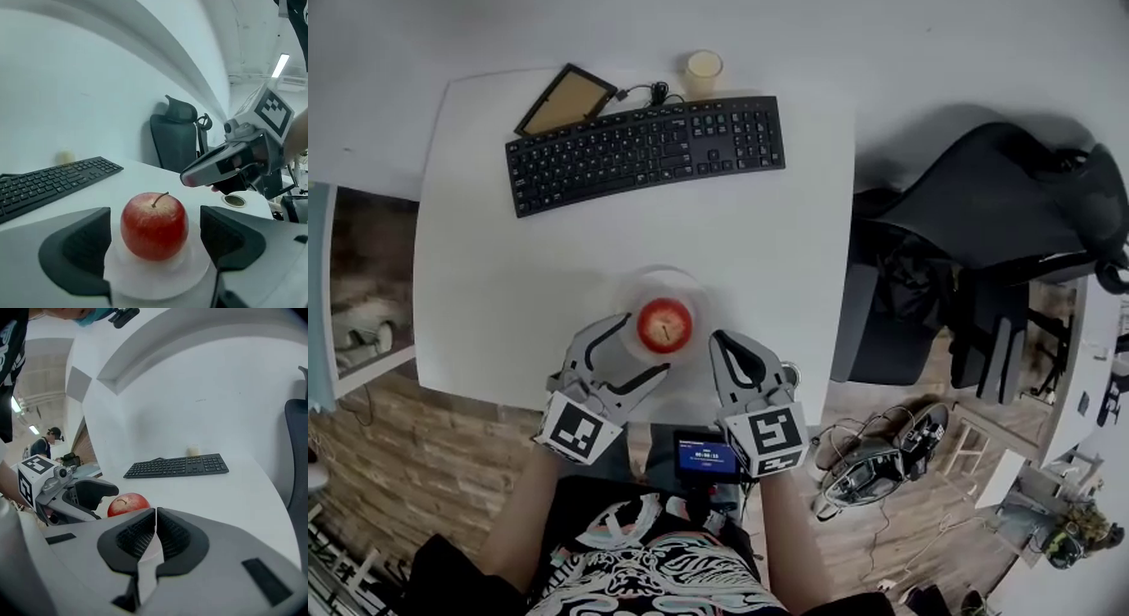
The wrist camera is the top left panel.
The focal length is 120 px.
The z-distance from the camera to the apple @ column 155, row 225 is 0.092 meters.
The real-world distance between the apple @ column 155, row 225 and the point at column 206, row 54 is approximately 1.776 meters.
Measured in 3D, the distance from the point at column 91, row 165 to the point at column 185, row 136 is 0.724 meters.
